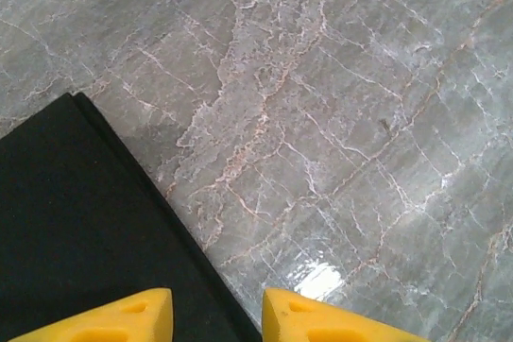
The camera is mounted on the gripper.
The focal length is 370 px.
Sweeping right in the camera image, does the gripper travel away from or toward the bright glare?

Toward

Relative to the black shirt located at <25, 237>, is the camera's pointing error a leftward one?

No

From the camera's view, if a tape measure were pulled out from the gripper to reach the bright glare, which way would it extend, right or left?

Right

